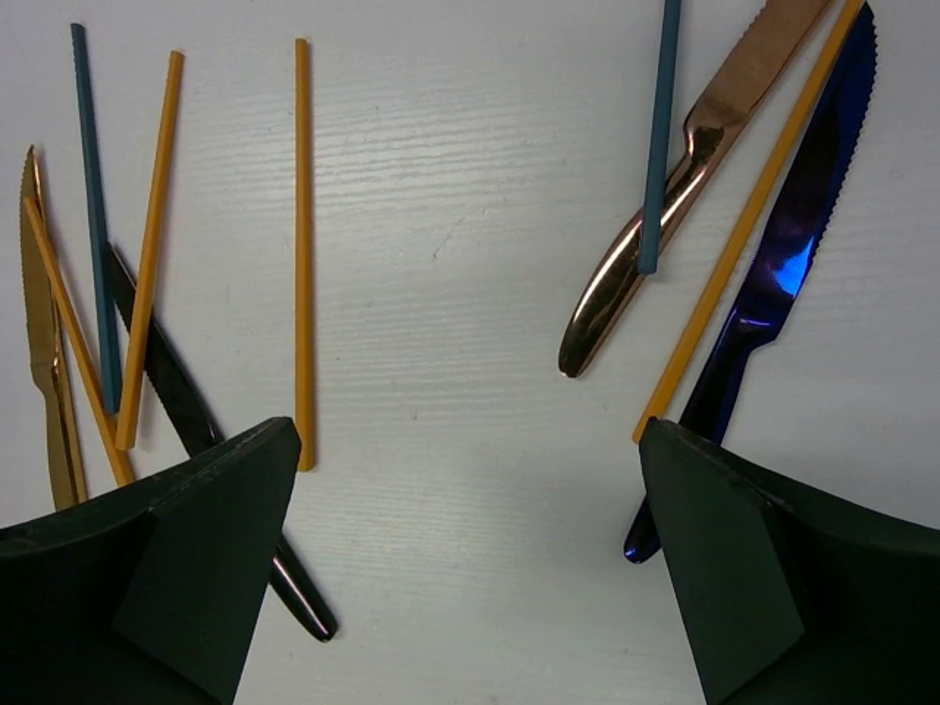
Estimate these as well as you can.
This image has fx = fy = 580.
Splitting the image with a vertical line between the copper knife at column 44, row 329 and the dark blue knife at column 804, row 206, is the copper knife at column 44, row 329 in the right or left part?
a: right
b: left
b
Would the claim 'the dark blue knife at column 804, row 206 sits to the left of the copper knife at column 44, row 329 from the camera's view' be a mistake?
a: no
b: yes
b
